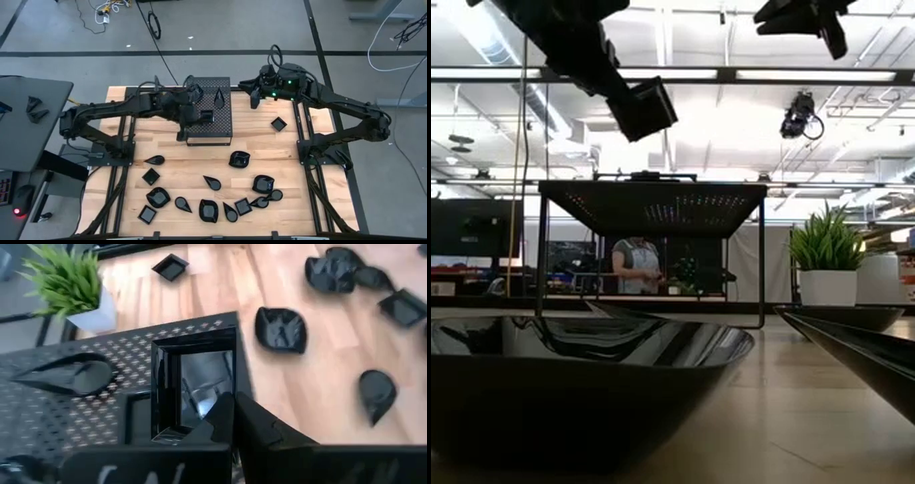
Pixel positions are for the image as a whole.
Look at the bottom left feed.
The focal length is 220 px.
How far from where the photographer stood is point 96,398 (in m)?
0.222

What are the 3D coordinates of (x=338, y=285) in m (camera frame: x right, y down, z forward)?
(0.221, -0.145, 0.385)

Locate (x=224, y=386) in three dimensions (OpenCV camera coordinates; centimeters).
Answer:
(0.5, 1.2, 12.7)

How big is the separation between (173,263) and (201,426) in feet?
1.636

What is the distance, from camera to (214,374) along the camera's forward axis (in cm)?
13.0

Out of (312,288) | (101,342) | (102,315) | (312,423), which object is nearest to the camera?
(101,342)

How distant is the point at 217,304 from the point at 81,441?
1.069 feet

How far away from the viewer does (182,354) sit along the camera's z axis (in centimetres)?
13.7

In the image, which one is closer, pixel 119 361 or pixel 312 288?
pixel 119 361

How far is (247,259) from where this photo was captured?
474 millimetres

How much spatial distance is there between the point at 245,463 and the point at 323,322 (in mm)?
366

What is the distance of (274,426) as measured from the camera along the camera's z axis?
2.68 inches

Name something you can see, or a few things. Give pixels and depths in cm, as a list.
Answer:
- glossy black square plate [194, 387]: 13.4 cm
- white pot [97, 316]: 38.5 cm

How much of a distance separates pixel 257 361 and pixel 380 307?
23.6cm

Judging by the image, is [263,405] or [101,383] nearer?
[101,383]

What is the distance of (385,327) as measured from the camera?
14.18 inches

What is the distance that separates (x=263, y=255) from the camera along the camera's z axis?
47.2 centimetres

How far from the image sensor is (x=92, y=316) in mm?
382
